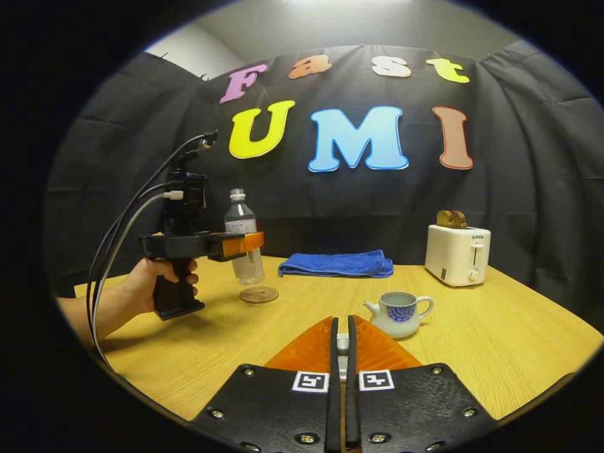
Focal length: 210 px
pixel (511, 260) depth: 407 millimeters
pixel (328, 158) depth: 669 millimeters
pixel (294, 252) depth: 759 millimeters
